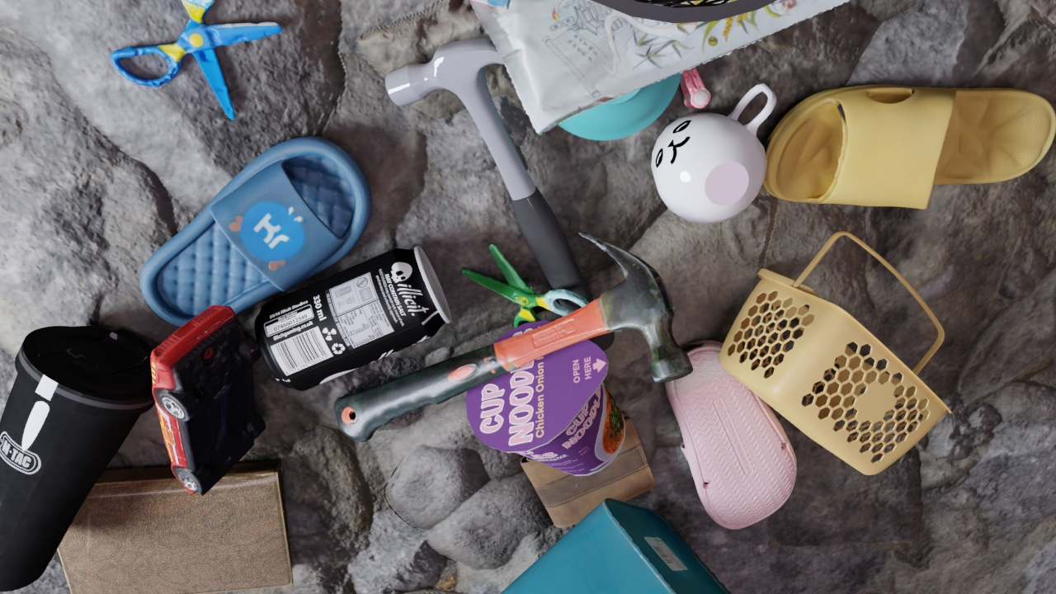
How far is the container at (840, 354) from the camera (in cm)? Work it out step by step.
Edge pixels: (758, 272), (940, 420)
Real span ≈ 21.6 cm
Span in pixels = √((940 − 758)² + (420 − 272)²) = 235 px
Focal length ≈ 760 px
Depth = focal length × real span ÷ span in pixels = 760 × 21.6 ÷ 235 = 69.9 cm
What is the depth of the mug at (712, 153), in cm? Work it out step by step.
Edge pixels: (764, 84), (673, 213)
Real span ≈ 12.9 cm
Span in pixels = √((764 − 673)² + (213 − 84)²) = 158 px
Depth = focal length × real span ÷ span in pixels = 760 × 12.9 ÷ 158 = 62.1 cm
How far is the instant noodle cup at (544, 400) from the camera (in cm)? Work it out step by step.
Edge pixels: (467, 415), (622, 415)
Real span ≈ 14.0 cm
Span in pixels = 622 − 467 = 155 px
Depth = focal length × real span ÷ span in pixels = 760 × 14.0 ÷ 155 = 68.6 cm
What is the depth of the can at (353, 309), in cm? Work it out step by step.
Edge pixels: (262, 356), (439, 282)
Real span ≈ 16.1 cm
Span in pixels = √((439 − 262)² + (356 − 282)²) = 192 px
Depth = focal length × real span ÷ span in pixels = 760 × 16.1 ÷ 192 = 63.7 cm
